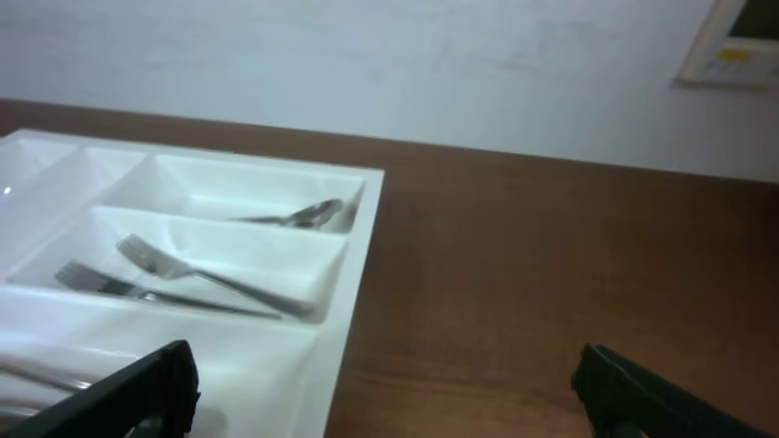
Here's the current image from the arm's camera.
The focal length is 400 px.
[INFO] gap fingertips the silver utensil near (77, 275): 37.3 cm
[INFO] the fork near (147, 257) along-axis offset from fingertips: 26.2 cm
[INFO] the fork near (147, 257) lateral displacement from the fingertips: left 23.7 cm
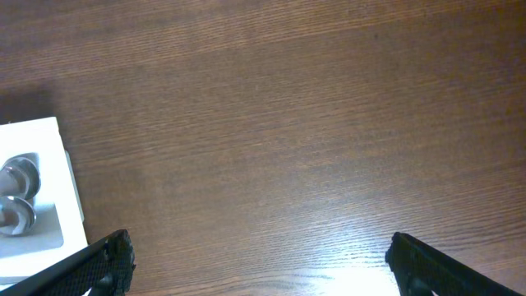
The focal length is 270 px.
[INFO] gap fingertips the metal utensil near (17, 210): 27.6 cm
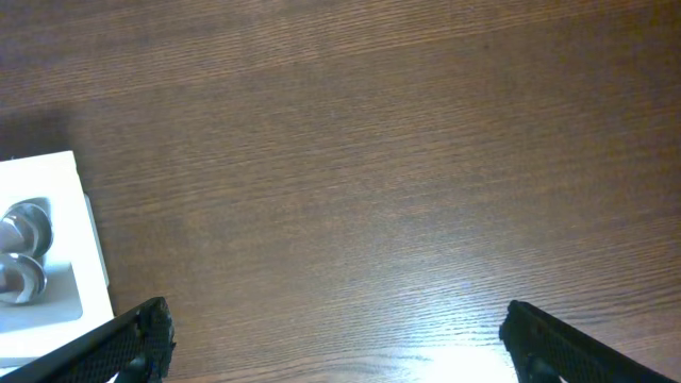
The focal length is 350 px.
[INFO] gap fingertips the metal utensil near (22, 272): 27.7 cm
